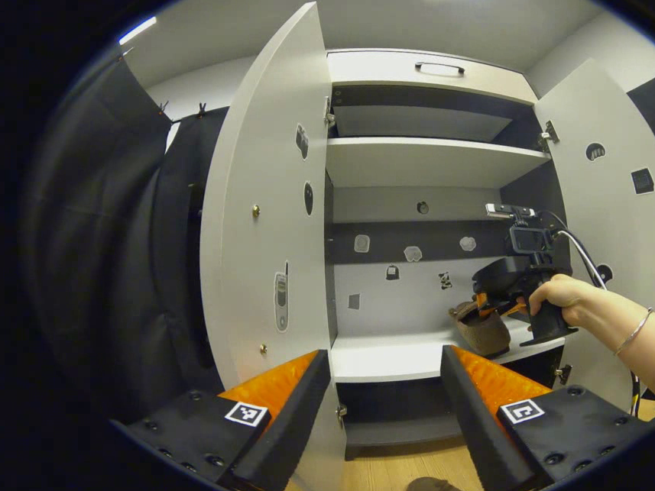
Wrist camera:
### Verify: the spot at <261, 279> has smaller depth from the camera than the spot at <343, 188>. Return JSON.
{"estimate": true}

### Verify: the spot at <430, 415> has smaller depth from the camera than the spot at <183, 153>. Return JSON.
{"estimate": true}

### Verify: the spot at <294, 245> has smaller depth from the camera than the handle at <439, 66>. Return JSON.
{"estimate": true}

